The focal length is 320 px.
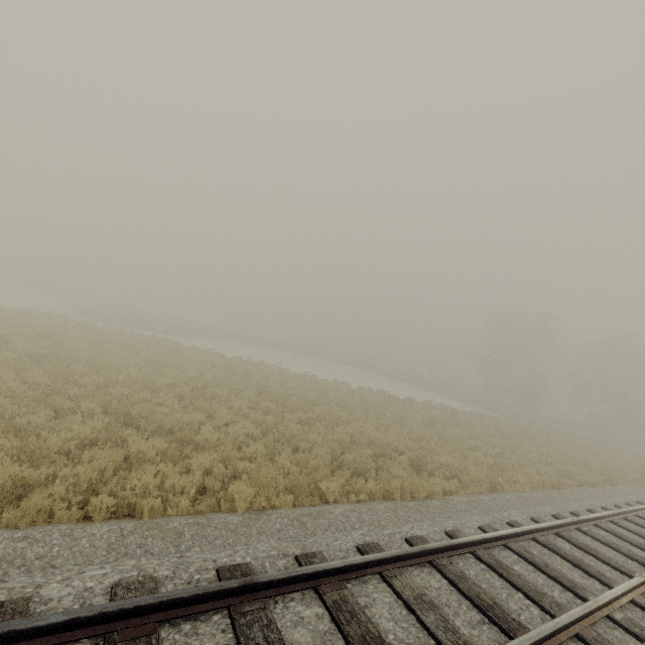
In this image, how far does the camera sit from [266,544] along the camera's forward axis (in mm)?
4688

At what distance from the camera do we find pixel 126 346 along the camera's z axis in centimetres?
1812

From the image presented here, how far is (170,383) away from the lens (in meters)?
12.7

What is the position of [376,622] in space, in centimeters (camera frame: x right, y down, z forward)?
(62, 348, 374)

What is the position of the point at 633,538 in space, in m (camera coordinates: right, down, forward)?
(7.74, 5.38, 8.02)

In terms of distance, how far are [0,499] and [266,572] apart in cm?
418

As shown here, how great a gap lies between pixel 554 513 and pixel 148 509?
9.79 m

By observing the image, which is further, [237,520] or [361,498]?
[361,498]

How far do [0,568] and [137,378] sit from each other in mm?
9960

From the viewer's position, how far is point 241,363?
21.2 m

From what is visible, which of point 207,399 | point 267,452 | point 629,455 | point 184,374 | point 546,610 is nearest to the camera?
point 546,610

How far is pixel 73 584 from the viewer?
3.27 metres

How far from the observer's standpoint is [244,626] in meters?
3.22

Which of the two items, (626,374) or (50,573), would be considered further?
(626,374)

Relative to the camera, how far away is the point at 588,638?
423cm

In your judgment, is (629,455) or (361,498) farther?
(629,455)

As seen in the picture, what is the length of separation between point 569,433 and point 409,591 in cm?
3426

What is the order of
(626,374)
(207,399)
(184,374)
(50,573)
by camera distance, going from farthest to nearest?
(626,374), (184,374), (207,399), (50,573)

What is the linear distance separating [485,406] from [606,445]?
1142 cm

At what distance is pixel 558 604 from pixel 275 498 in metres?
4.70

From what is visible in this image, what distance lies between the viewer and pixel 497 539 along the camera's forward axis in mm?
6113
